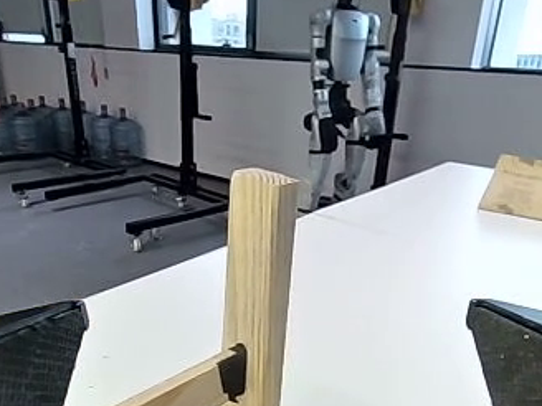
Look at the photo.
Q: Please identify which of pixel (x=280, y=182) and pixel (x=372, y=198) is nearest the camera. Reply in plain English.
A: Looks like pixel (x=280, y=182).
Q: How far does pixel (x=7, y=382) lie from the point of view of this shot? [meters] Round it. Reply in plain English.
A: Pixel (x=7, y=382) sits about 0.07 m away.
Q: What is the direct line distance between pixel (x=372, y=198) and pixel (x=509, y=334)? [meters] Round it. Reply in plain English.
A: I'd say 0.96 m.
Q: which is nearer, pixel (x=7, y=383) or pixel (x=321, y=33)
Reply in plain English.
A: Pixel (x=7, y=383) is closer to the camera.
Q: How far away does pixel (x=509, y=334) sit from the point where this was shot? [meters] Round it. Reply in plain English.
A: The depth is 0.08 m.
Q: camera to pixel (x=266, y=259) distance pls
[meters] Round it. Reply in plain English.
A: I'd estimate 0.21 m.
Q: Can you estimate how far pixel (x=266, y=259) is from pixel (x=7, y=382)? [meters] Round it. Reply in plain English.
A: Somewhere around 0.14 m.
